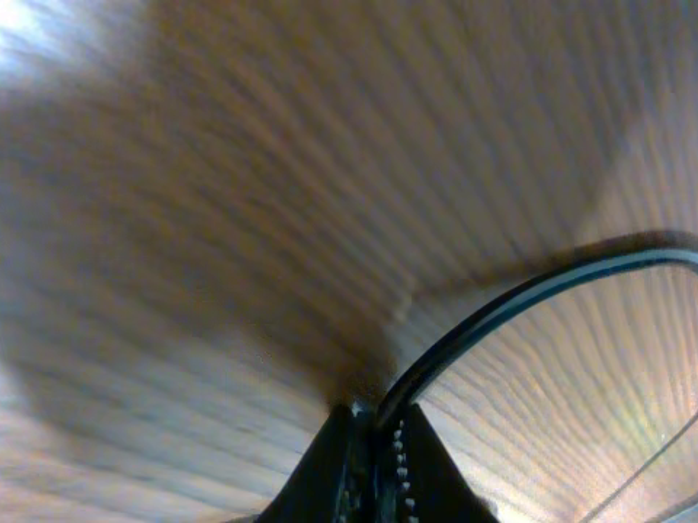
[request] Which is closer: the surface at (221, 401), the surface at (551, 435)?
[reply] The surface at (221, 401).
[request] How much more distant from the viewpoint is the surface at (601, 485) than the surface at (428, 446)?
[reply] 10.8cm.
[request] Is the surface at (546, 449) more distant from the camera than 7.9cm?
[reply] Yes.
[request] The surface at (489, 301) is how far from the camera?
[reply] 8.6cm.
[request] depth of the surface at (197, 225)
[reply] 5.9cm.
[request] What's the 3D distance the surface at (551, 435) to the surface at (601, 485)?
[reply] 7.6cm.
[request] Estimate how far the surface at (428, 446) lies from the surface at (197, 225) in the physical scene.
[reply] 4.8cm.
